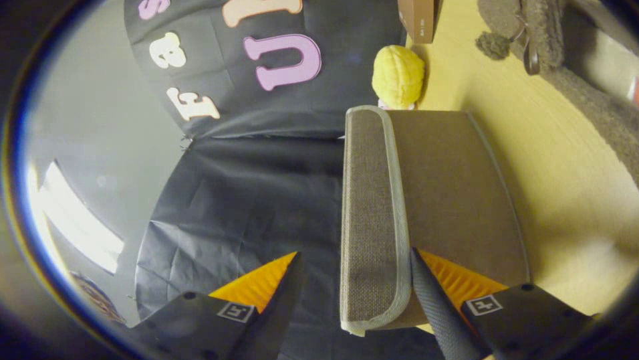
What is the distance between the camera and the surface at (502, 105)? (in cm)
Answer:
about 15.7cm
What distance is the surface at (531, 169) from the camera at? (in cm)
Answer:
about 12.8cm
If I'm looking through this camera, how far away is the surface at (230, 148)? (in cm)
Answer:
about 116.2cm
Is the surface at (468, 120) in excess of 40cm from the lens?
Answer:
nope
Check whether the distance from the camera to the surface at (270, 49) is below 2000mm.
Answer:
yep
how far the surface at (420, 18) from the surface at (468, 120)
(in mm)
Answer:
about 246mm
